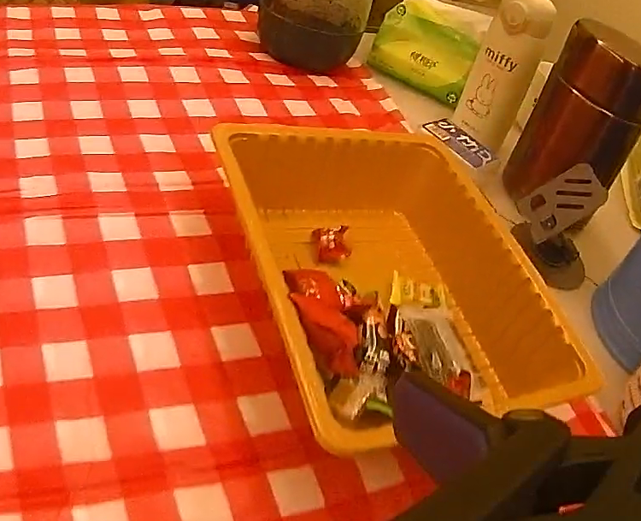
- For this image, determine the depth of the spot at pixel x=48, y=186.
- Roughly 45.6 cm.
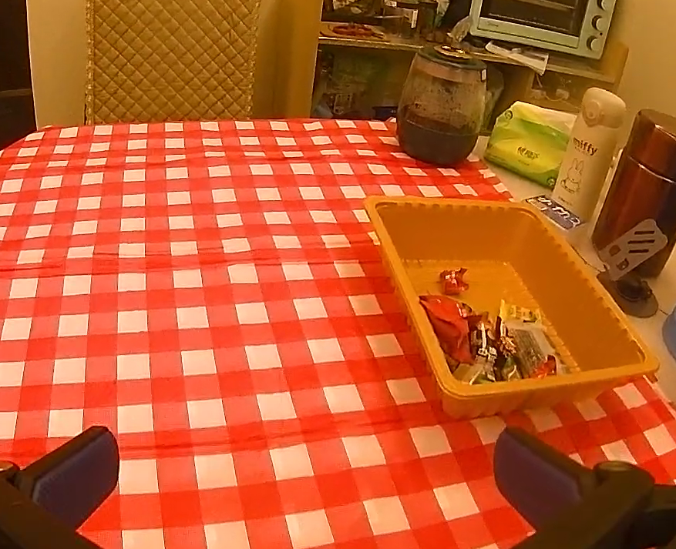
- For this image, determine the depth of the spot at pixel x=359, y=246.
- Roughly 63.6 cm.
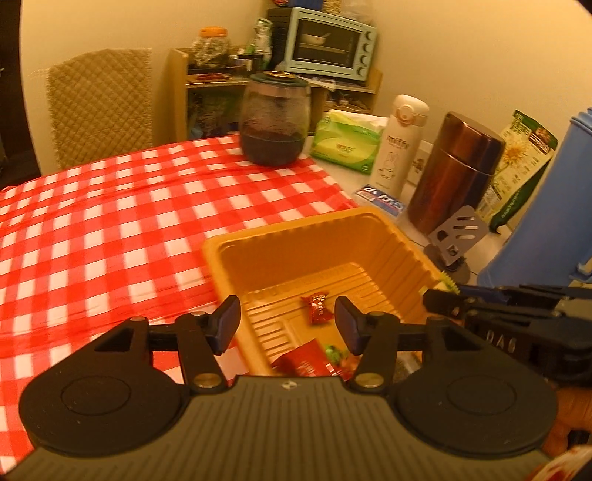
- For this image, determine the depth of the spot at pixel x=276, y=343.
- Roughly 24.7 cm.
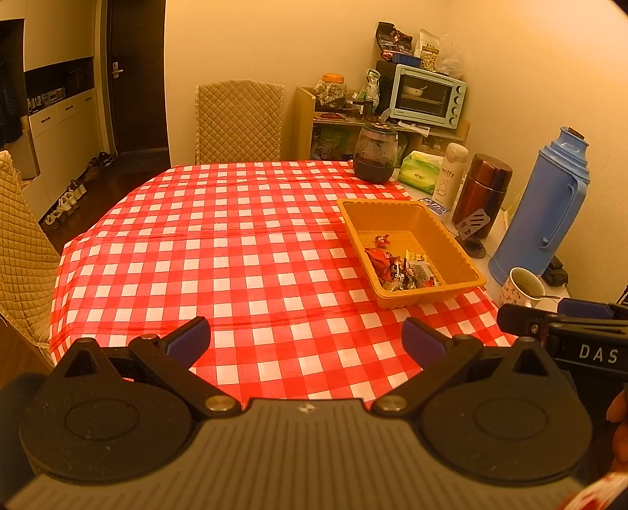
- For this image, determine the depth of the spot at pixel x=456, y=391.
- Roughly 5.8 cm.
